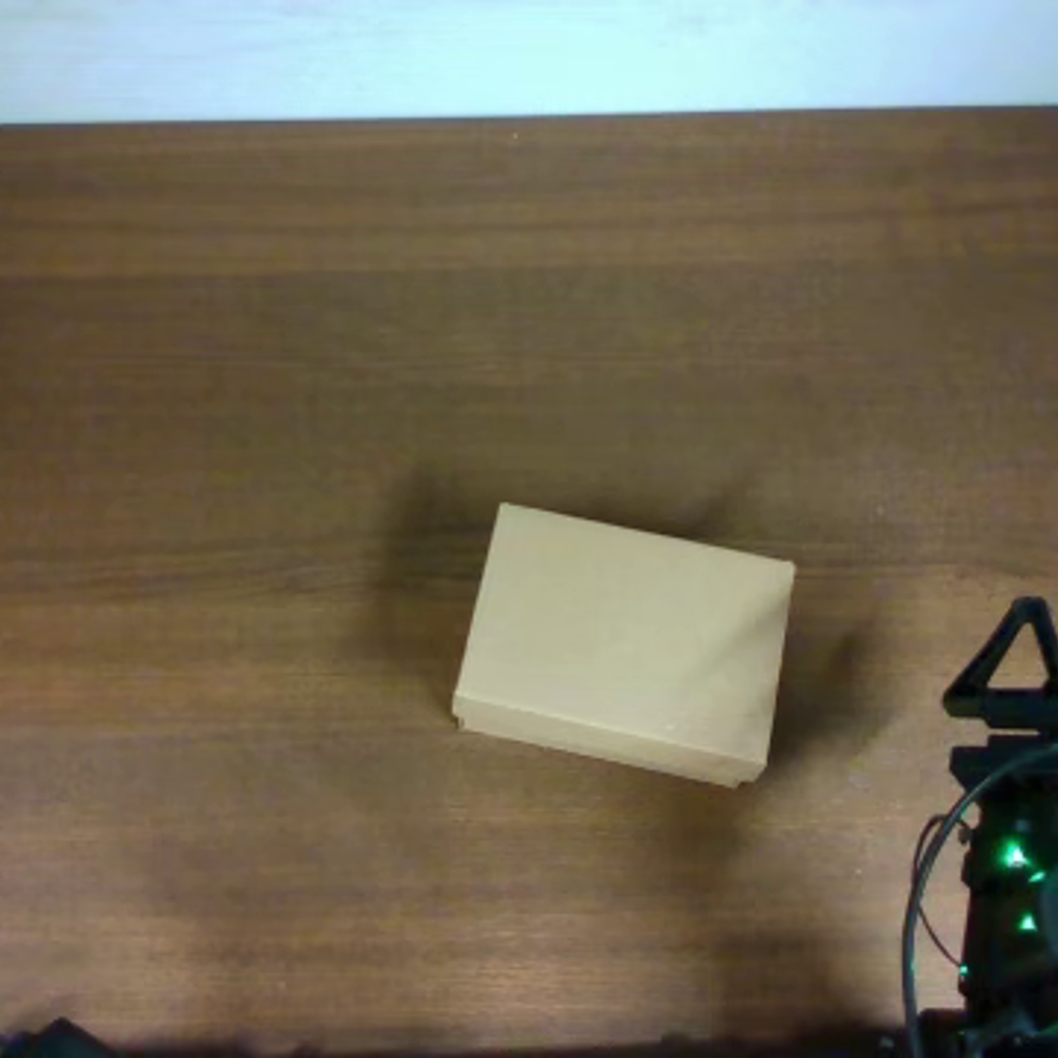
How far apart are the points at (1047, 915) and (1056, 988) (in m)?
0.037
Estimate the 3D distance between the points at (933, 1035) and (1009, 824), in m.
0.123
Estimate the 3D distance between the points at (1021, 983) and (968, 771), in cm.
11.2
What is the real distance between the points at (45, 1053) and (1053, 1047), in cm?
50.8
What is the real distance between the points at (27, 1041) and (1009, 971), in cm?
49.9
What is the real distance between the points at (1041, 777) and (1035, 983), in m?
0.109
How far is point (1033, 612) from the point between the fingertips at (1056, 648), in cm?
5.3
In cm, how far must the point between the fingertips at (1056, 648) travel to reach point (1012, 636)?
5.8
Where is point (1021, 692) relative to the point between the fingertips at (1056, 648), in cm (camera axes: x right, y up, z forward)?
-4.8, -1.7, -6.9
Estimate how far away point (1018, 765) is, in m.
0.683
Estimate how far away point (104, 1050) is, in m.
0.705
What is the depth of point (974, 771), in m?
0.702
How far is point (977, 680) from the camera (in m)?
0.711
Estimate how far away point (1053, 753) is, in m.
0.676
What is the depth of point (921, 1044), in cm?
71.1
